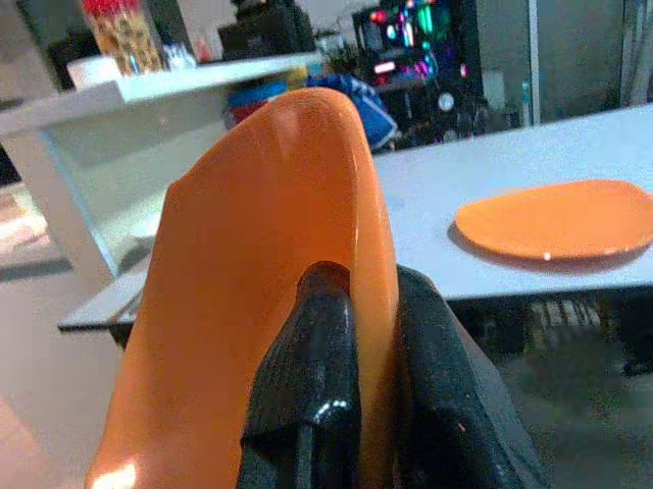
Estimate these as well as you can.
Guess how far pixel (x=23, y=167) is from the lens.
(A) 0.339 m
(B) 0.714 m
B
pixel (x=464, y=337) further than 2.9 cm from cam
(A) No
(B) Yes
B
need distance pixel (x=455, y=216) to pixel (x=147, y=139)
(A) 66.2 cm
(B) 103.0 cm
A
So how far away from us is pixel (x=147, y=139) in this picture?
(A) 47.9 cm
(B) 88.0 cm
B
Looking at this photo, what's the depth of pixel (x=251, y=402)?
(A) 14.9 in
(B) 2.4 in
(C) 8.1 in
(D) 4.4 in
B
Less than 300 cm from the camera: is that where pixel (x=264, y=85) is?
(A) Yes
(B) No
A
